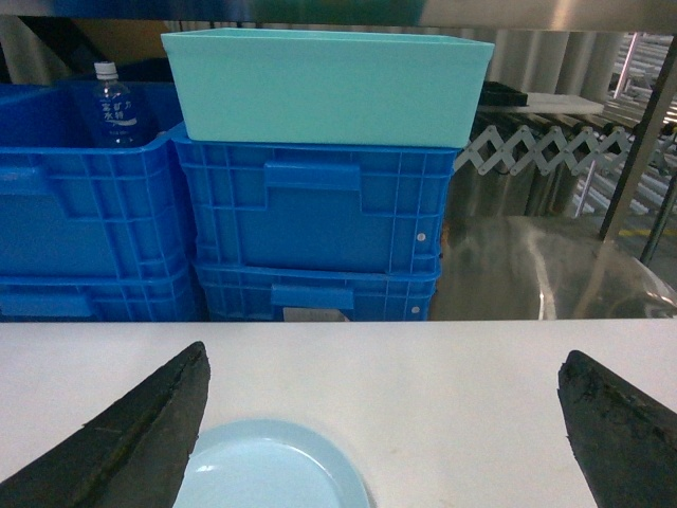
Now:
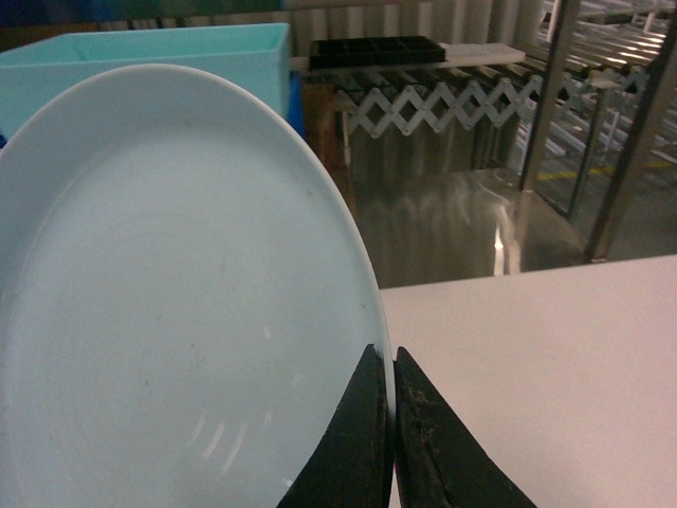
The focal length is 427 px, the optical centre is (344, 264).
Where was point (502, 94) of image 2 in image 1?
[583, 143]
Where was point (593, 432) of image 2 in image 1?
out of view
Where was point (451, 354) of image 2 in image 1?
hidden
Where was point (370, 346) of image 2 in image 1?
on the gripper
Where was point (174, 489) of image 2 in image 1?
out of view
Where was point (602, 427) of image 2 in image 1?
out of view
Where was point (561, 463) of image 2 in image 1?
out of view
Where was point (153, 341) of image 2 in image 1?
out of view
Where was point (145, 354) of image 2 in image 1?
out of view
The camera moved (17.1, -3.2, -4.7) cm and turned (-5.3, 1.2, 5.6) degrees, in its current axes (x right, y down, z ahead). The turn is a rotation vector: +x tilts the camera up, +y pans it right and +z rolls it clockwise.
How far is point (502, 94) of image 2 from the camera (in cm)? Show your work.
Same point in image 1: (583, 143)
Lens distortion: small
Corrected for the turn = (583, 143) rotated by (5.3, -1.2, -5.6) degrees = (564, 78)
Shift in x = 564 - 502 = 62 px
Pixels from centre = 564 - 344 = 220 px
Depth = (focal length * move right - pixels from centre * move ahead) / shift = (427 * 17.1 - 220 * (-4.7)) / 62 = (7301.7 - (-1034)) / 62 = 8335.7 / 62 = 134.4 cm
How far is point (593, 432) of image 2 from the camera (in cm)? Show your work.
Same point in image 1: out of view, so can't triangulate
Depth: about 41.4 cm
